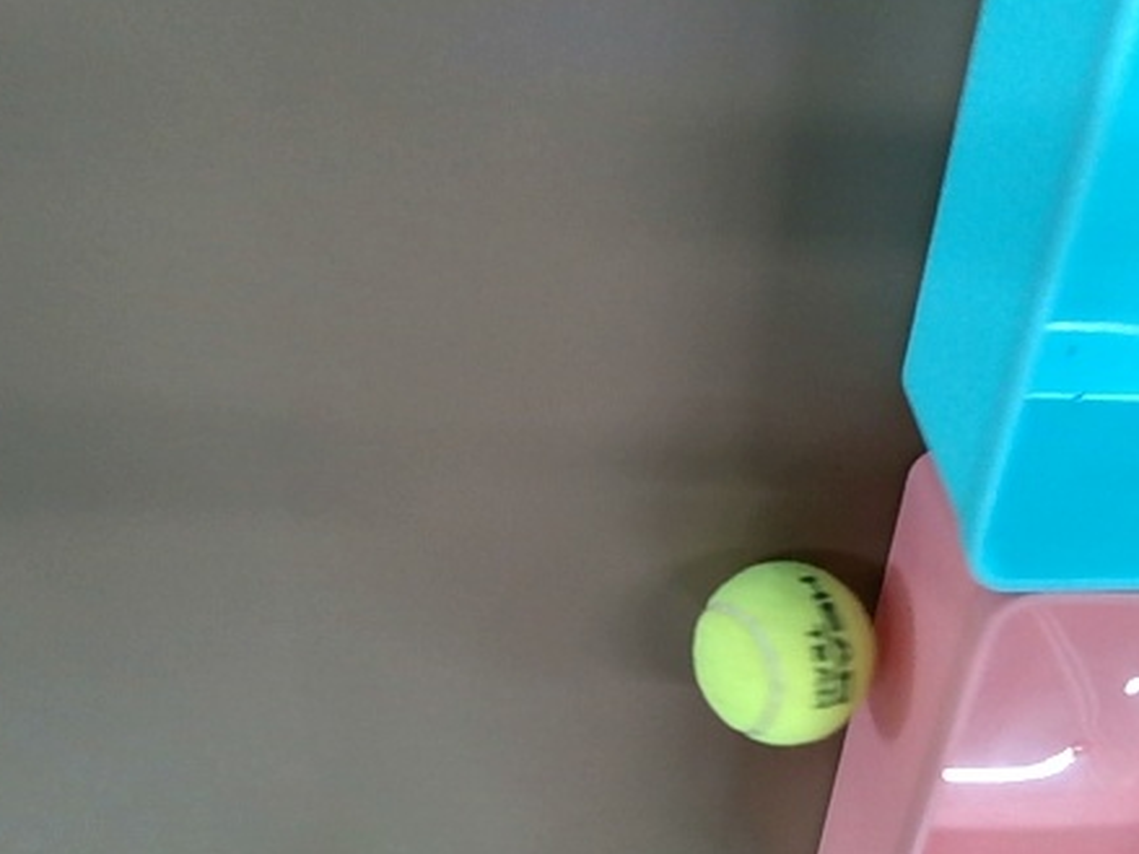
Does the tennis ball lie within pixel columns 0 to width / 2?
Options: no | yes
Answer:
no
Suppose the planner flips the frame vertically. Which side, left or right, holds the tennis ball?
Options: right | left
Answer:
right
